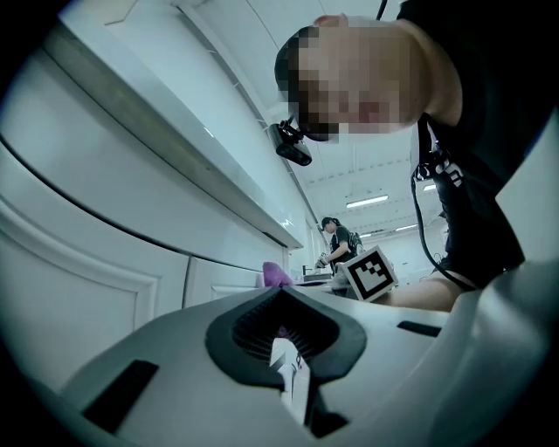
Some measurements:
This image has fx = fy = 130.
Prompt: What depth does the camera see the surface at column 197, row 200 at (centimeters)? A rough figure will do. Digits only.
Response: 17

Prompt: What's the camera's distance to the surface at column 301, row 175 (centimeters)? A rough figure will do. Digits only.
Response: 324

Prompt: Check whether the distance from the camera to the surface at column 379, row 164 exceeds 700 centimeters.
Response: No

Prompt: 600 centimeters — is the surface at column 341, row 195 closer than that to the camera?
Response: Yes

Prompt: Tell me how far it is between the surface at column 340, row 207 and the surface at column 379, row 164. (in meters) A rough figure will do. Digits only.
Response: 2.06

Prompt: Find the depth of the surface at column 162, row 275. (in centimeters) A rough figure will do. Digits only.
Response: 10

